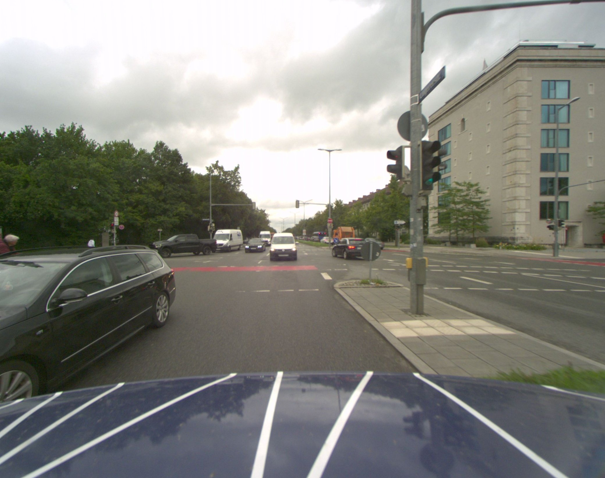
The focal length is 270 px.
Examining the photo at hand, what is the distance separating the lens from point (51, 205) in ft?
82.4

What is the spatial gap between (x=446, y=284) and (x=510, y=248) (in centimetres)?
2696

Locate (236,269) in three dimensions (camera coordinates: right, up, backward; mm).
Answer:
(-3436, -1579, -13288)

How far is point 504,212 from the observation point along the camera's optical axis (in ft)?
115

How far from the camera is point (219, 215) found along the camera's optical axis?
145 feet

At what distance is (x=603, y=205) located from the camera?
108ft

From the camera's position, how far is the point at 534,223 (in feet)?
110

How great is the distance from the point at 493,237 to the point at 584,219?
899 cm

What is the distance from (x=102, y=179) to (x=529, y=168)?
49.9 meters

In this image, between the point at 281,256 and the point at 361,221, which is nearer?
the point at 281,256

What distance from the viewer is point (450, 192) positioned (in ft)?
138

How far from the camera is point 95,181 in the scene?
29009mm

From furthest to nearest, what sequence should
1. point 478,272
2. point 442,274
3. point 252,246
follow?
point 252,246 → point 478,272 → point 442,274

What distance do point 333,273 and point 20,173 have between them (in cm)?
3455

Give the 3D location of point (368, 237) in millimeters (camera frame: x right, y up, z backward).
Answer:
(18941, 529, -79887)

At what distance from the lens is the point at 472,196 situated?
3481 cm

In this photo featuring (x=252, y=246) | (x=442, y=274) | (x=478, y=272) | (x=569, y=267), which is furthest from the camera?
(x=252, y=246)

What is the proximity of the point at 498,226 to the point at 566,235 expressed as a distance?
7392 mm

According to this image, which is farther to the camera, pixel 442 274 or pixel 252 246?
pixel 252 246

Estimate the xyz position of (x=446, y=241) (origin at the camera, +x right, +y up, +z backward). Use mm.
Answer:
(23413, -497, -45843)

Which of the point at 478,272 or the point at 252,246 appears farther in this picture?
the point at 252,246

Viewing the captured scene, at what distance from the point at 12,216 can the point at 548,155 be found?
57.7m

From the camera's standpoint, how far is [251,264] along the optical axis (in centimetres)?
1617
